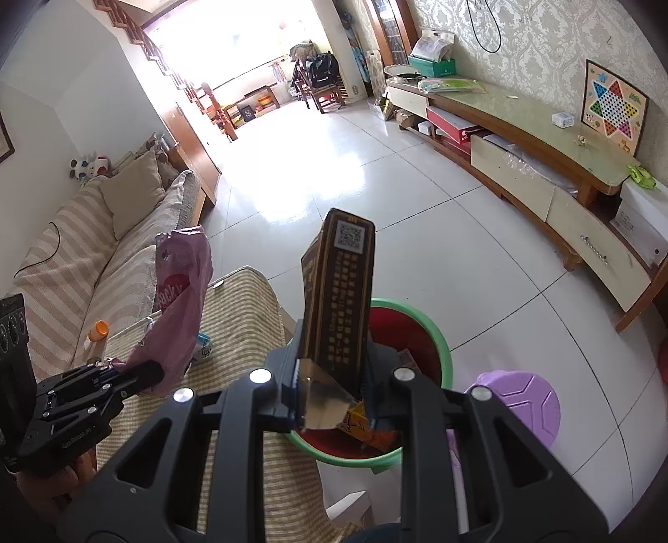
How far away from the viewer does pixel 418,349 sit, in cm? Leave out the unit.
40

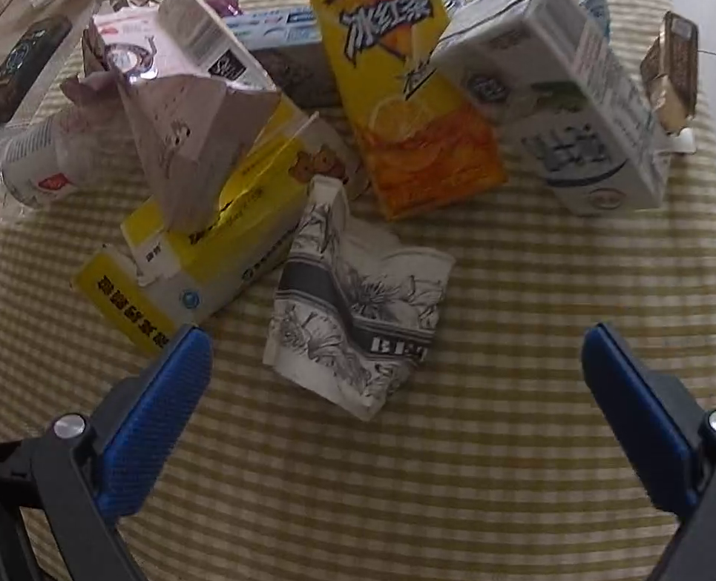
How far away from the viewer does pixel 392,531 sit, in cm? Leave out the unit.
18

